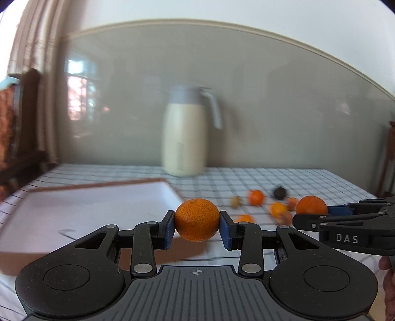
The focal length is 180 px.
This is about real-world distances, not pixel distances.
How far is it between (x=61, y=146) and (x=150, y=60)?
0.512 m

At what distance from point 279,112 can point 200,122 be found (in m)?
0.363

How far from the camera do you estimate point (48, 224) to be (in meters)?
0.257

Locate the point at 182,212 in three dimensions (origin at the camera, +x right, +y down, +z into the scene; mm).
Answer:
(-11, 32, 139)

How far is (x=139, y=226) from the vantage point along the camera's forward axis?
0.315 ft

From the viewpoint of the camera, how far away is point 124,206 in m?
0.365

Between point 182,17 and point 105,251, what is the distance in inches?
31.43

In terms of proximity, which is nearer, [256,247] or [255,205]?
[256,247]

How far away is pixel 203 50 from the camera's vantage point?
58.1cm

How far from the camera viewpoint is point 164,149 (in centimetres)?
56.7

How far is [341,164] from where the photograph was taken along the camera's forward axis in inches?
30.16

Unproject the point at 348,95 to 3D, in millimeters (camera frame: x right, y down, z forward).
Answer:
(784, -394, 663)

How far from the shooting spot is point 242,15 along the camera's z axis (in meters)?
0.551

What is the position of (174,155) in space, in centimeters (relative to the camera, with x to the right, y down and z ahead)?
(-6.7, -4.4, 54.2)

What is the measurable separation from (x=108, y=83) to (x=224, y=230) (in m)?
0.697

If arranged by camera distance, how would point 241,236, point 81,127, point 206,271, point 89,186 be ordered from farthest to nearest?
1. point 81,127
2. point 89,186
3. point 241,236
4. point 206,271

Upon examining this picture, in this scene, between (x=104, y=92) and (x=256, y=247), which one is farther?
(x=104, y=92)

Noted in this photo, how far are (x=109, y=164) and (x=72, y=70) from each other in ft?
1.430

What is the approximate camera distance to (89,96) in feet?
1.945

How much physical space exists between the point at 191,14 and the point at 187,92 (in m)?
0.400

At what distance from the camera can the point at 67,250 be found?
61 millimetres

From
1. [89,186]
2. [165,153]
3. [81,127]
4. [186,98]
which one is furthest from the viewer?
[81,127]

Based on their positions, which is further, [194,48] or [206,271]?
[194,48]
